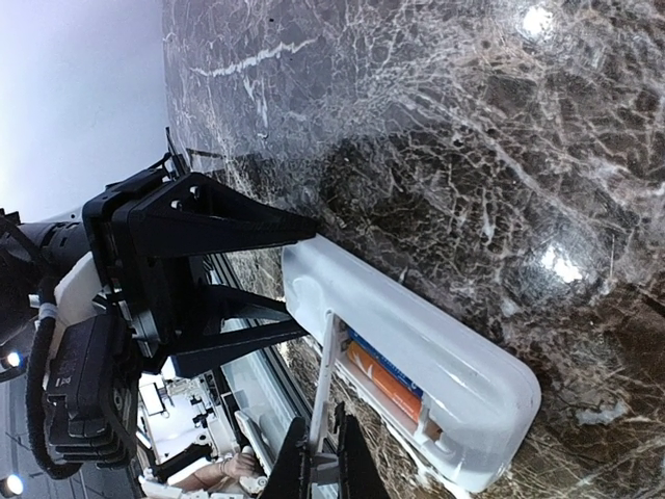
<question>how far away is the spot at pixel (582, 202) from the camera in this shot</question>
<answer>The camera sees the spot at pixel (582, 202) at a depth of 0.059 m.</answer>
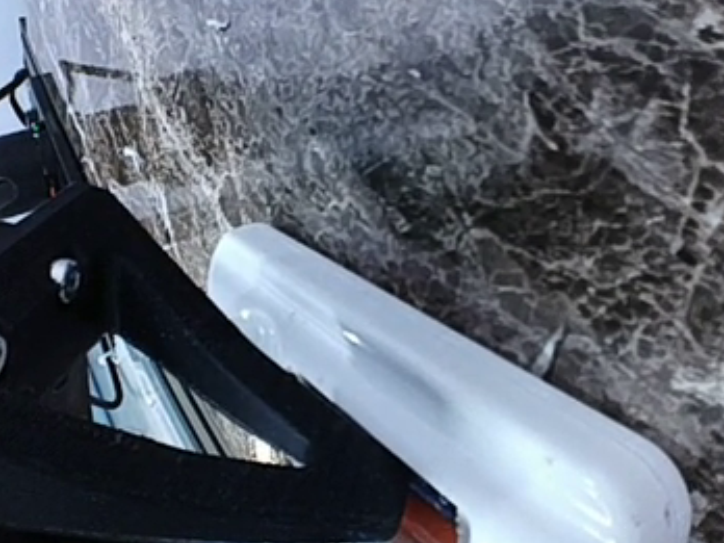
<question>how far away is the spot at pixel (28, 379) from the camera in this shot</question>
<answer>The camera sees the spot at pixel (28, 379) at a depth of 0.102 m.</answer>
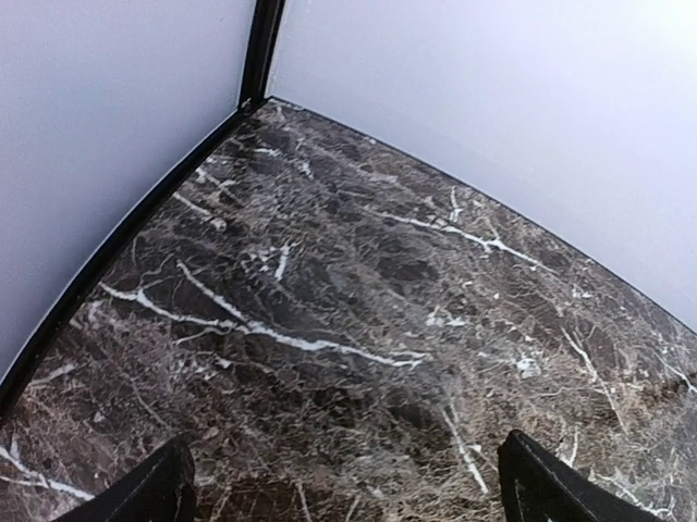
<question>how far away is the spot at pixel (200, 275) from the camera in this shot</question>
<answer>The camera sees the spot at pixel (200, 275) at a depth of 0.302 m.</answer>
